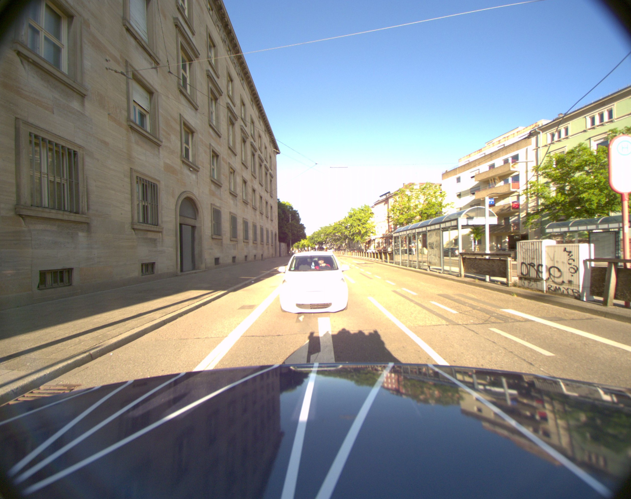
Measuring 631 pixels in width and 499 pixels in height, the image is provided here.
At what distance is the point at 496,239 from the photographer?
33668mm

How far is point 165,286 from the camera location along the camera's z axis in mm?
9455

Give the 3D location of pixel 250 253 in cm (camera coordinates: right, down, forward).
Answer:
(-727, 19, 2417)

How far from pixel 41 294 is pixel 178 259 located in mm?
5798

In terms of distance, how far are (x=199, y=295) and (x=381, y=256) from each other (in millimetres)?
17299

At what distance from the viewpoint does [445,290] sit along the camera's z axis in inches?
321

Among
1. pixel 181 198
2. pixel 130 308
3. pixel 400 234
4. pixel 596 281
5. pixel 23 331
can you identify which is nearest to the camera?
pixel 23 331

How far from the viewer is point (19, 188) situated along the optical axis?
5514 millimetres

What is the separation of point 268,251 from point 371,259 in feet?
49.2

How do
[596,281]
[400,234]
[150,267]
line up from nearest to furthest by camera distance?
[596,281], [150,267], [400,234]

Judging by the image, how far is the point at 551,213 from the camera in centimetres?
2688

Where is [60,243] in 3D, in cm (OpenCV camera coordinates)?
(-744, -25, 643)

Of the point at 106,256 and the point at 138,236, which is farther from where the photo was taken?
the point at 138,236

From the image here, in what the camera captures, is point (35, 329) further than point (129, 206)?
No

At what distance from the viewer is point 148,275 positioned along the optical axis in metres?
9.93

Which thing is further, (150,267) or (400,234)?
(400,234)

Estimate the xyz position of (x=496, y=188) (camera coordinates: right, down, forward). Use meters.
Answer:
(25.70, -9.09, 31.69)

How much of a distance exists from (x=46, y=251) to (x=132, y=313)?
10.3 ft

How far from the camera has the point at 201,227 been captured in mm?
14130

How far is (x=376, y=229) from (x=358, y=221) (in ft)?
18.5

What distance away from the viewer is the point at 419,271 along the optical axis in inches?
512

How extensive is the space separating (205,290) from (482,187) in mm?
42201

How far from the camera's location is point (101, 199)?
25.1ft
